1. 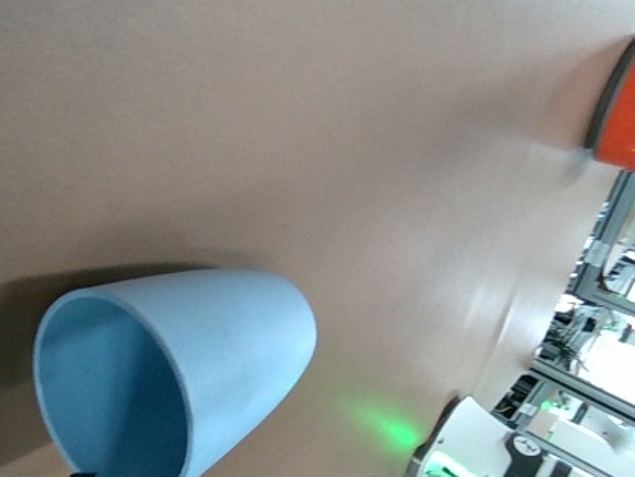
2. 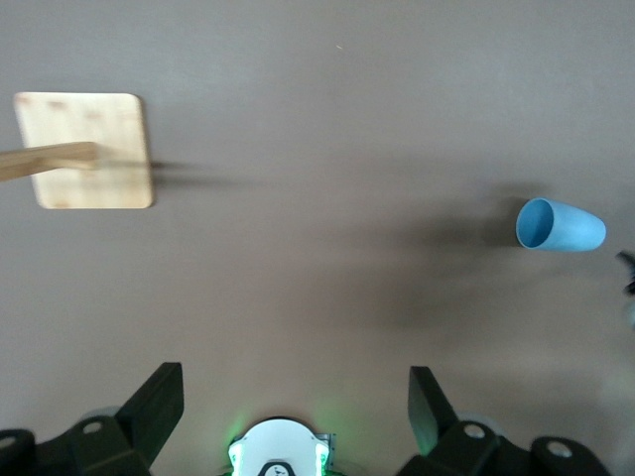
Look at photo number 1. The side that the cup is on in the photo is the left.
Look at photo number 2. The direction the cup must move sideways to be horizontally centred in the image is left.
